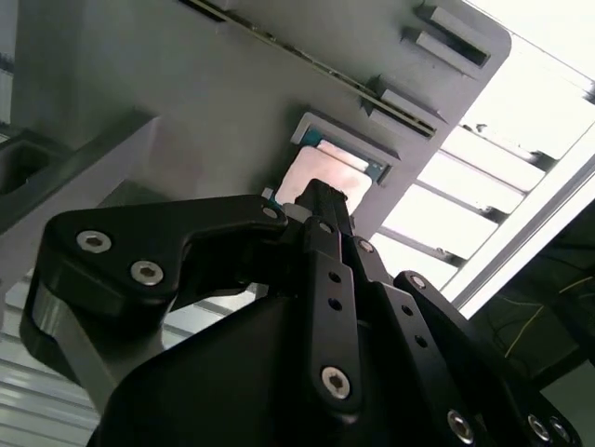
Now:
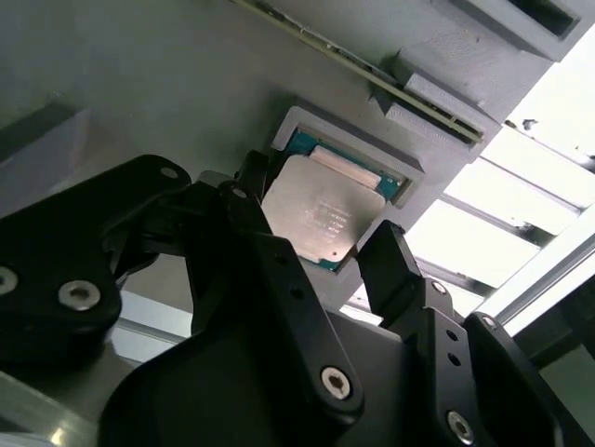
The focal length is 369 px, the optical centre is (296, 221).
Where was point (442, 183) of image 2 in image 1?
[416, 171]
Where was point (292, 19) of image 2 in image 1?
[307, 54]
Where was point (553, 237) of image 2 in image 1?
[507, 215]
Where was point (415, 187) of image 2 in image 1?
[394, 171]
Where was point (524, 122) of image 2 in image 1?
[477, 126]
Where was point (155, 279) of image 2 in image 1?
hidden
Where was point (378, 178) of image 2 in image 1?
[366, 164]
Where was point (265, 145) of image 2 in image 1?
[286, 140]
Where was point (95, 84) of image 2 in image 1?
[167, 97]
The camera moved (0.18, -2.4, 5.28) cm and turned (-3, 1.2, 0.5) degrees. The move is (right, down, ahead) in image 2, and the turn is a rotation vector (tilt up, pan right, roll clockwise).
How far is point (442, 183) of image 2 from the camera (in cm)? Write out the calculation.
Match in image 1: (416, 171)
Lens distortion: small
Corrected for the turn = (416, 171) rotated by (3, -1.2, -0.5) degrees = (408, 151)
Parallax in x = 408 - 442 = -34 px
Pixels from centre = 408 - 296 = 112 px
Depth = (focal length · move right - pixels from centre · move ahead) / parallax = (369 · 0.18 - 112 · 5.28) / (-34) = (66.42 - 591.36) / (-34) = -524.94 / (-34) = 15.4 cm
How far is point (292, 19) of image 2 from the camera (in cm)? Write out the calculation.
Match in image 1: (307, 54)
Lens distortion: small
Corrected for the turn = (307, 54) rotated by (3, -1.2, -0.5) degrees = (298, 30)
Parallax in y = 30 - 19 = 11 px
Pixels from centre = 30 - 221 = -191 px
Depth = (focal length · move down - pixels from centre · move ahead) / parallax = (369 · (-2.4) - (-191) · 5.28) / 11 = (-885.6 - (-1008.48)) / 11 = 122.88 / 11 = 11.2 cm
